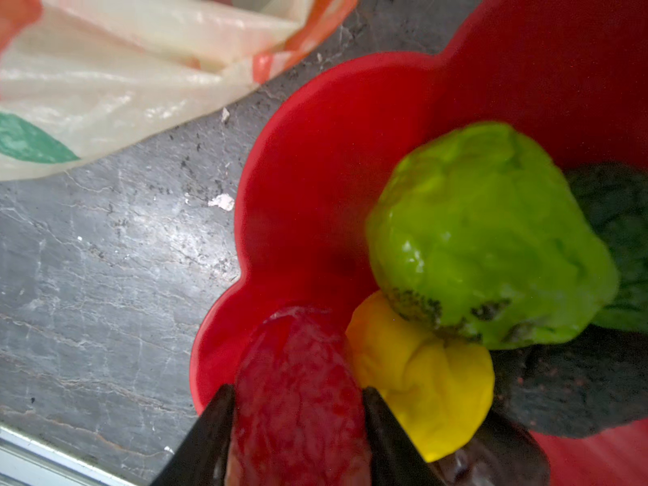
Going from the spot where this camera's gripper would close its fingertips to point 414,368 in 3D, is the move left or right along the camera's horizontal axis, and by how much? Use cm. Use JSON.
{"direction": "right", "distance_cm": 4.1}

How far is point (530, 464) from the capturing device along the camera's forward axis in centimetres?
13.0

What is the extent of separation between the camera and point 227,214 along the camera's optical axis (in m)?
0.137

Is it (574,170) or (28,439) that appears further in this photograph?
(28,439)

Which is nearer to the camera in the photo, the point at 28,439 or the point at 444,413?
the point at 444,413

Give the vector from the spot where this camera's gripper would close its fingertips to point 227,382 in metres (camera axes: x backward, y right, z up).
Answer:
(-0.018, -0.032, -0.005)

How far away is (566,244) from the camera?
74mm

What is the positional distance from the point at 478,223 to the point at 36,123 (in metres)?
0.124

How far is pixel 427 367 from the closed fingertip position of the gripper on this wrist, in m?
0.047

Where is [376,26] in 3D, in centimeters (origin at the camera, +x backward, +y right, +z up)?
(-12.1, 2.2, 8.8)

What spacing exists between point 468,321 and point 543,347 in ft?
0.211

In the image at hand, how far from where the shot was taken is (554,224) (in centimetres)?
7.4

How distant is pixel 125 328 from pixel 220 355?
0.085 m

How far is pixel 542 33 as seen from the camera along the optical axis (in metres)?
0.090

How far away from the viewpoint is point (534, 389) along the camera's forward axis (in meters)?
0.118

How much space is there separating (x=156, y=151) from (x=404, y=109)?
0.113 meters

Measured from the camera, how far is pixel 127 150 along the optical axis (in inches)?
4.90

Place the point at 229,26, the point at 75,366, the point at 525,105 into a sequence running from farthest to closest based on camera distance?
the point at 75,366, the point at 525,105, the point at 229,26

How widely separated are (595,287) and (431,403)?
58 millimetres

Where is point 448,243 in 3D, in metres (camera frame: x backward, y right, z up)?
(-0.078, 0.034, 0.000)

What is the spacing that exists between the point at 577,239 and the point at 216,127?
0.136m

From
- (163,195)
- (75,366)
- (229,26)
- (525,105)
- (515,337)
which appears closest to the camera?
(229,26)

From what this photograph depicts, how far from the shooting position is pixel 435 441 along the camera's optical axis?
0.331ft

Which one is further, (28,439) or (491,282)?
(28,439)

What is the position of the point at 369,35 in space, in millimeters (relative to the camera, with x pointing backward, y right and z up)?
(-122, 19, 85)

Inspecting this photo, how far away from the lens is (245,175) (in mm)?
84

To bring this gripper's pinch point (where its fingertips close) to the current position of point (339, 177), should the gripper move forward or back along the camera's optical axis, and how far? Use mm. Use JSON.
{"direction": "forward", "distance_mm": 22}
